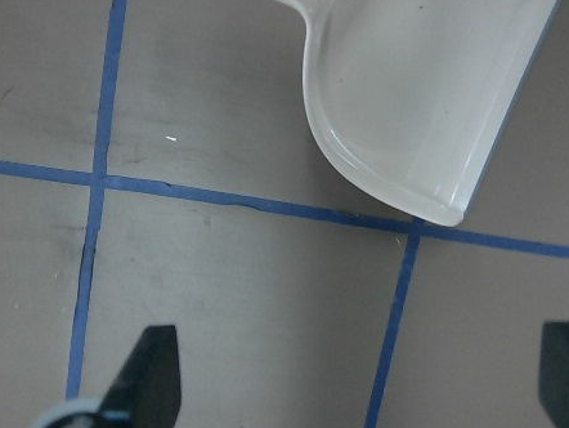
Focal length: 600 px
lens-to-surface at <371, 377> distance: 487 mm.
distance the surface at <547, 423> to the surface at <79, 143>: 435 mm.
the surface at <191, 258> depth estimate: 458 mm.
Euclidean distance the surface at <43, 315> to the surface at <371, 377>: 258 mm.
